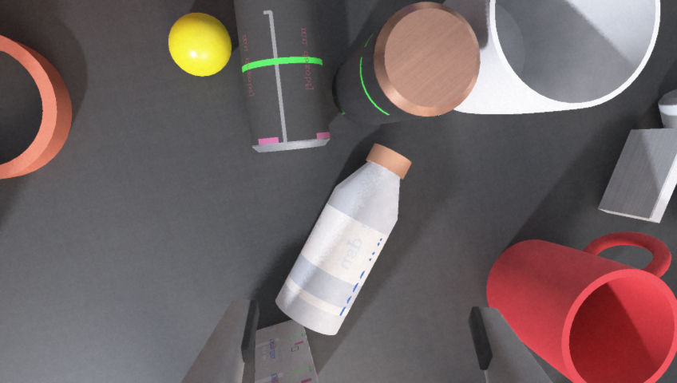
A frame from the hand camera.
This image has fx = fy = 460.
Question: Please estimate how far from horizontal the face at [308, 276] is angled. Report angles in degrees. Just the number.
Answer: 42

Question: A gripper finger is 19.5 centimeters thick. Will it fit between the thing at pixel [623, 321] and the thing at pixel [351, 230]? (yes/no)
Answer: no

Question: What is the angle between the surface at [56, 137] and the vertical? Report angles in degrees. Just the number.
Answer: 0

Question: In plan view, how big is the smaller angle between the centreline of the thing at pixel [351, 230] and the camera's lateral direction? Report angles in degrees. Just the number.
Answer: 62

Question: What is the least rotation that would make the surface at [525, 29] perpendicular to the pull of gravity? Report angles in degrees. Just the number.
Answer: 84

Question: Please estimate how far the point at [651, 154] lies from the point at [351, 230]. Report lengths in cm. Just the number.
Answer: 24.5

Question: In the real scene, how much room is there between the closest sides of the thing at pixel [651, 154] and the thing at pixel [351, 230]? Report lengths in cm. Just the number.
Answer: 17.8

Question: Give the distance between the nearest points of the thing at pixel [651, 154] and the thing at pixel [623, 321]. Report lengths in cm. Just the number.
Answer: 1.2

